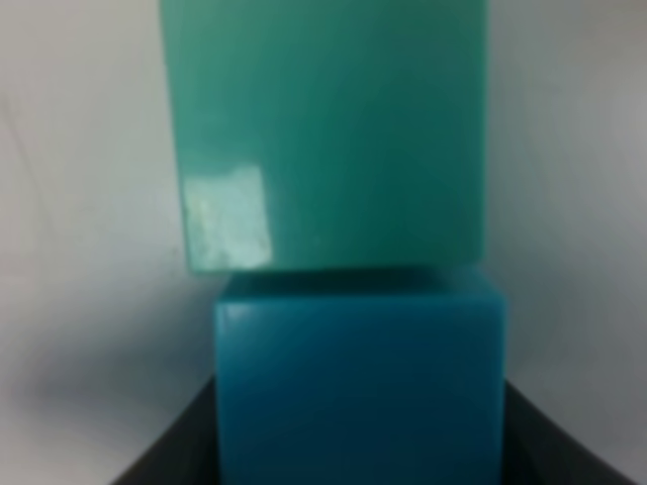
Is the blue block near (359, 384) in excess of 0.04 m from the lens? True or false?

true

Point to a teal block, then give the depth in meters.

(324, 132), 0.09 m

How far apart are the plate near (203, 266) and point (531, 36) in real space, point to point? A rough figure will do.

not found

